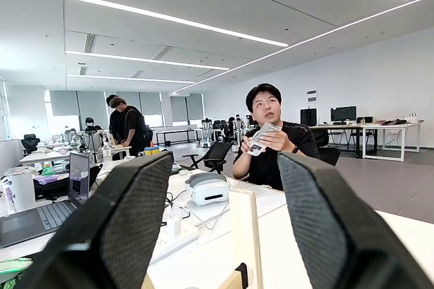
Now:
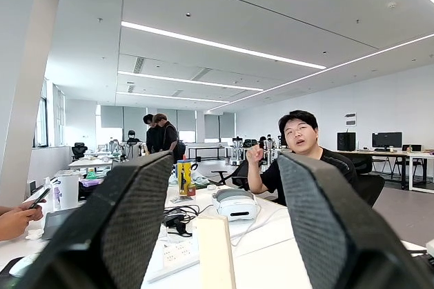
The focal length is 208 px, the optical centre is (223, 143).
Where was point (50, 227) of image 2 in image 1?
[8, 233]
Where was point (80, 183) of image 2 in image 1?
[35, 180]
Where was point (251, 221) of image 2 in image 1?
[225, 203]
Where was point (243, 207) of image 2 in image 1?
[216, 191]
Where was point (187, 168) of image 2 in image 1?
hidden
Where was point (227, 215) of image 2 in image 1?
[201, 200]
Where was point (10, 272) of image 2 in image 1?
out of view
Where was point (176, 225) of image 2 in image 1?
hidden
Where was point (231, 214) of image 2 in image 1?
[205, 198]
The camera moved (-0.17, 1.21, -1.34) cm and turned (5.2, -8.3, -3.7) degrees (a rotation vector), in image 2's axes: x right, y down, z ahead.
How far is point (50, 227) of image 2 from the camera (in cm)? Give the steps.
In image 1: (8, 233)
Lens distortion: small
Without the rotation = (8, 233) rotated by (-5.2, 8.3, 3.7) degrees = (51, 231)
Shift in y = 231 − 227 = 4 px, too small to triangulate
Depth ≈ 78.9 cm
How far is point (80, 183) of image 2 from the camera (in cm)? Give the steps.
In image 1: (35, 180)
Lens distortion: small
Without the rotation = (35, 180) rotated by (-5.2, 8.3, 3.7) degrees = (79, 184)
Shift in x = 79 − 80 = -1 px, too small to triangulate
Depth ≈ 119.5 cm
